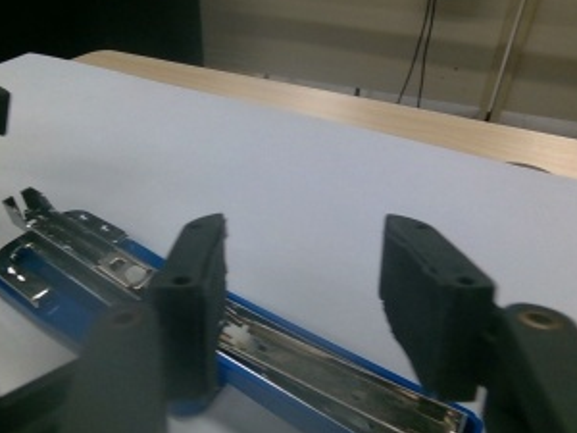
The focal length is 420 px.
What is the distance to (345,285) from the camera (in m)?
0.20

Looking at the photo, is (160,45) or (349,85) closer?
(160,45)

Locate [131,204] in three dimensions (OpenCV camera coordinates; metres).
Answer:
(-0.096, -0.007, 0.250)

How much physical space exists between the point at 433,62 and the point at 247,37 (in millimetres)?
649

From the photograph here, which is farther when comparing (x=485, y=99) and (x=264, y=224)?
(x=485, y=99)

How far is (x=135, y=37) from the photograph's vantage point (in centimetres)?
101.6

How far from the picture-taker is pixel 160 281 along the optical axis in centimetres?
7.6

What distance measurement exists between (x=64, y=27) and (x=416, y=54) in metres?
0.98

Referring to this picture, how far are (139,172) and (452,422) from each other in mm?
237

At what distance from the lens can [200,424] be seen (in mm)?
147

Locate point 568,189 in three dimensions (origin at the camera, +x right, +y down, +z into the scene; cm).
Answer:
(16.5, -1.6, 25.5)

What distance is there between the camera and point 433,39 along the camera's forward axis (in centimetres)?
126.8

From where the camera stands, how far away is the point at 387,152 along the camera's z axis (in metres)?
0.29

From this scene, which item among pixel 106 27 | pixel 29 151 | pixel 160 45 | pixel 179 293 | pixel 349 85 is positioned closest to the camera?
pixel 179 293

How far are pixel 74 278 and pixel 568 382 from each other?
0.17 m

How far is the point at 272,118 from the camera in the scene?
0.34 m

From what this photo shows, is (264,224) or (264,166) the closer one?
(264,224)

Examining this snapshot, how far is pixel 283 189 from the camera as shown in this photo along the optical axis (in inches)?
10.27

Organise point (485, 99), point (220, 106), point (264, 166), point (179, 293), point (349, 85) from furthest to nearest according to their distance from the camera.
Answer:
1. point (349, 85)
2. point (485, 99)
3. point (220, 106)
4. point (264, 166)
5. point (179, 293)

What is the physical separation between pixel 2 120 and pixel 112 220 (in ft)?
0.25

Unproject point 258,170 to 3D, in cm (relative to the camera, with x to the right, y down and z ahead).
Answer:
(-2.0, -3.1, 27.8)

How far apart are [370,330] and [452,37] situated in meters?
1.29

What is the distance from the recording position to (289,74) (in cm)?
151.3
